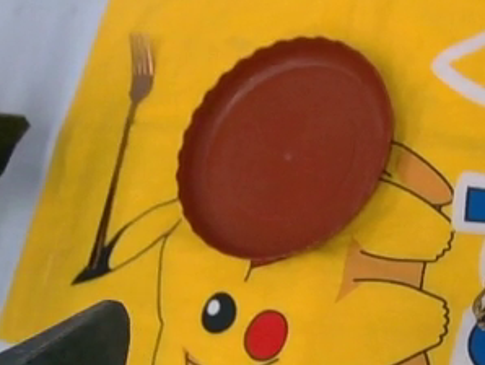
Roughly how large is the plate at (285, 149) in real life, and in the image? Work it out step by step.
Actual size ≈ 17.5 cm
Edges: (205, 240), (366, 58)
Apparent size = sqrt((366 - 205)^2 + (240 - 58)^2) = 243 px
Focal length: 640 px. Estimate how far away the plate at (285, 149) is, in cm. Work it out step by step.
Distance = focal length * actual size / apparent size = 640 * 17.5 / 243 = 46.1 cm
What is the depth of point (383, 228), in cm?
41.9
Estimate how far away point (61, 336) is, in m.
0.116
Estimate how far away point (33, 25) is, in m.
0.669
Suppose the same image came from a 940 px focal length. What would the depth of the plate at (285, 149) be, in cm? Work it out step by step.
Distance = focal length * actual size / apparent size = 940 * 17.5 / 243 = 67.7 cm
